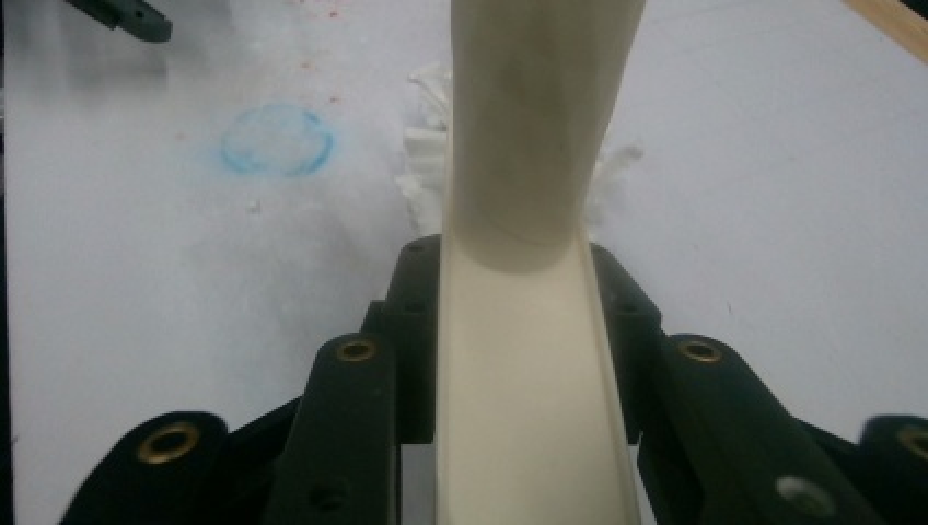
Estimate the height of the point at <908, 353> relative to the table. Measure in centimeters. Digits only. 0.0
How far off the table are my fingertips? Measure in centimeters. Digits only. 6.8
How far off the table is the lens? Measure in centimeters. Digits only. 16.7
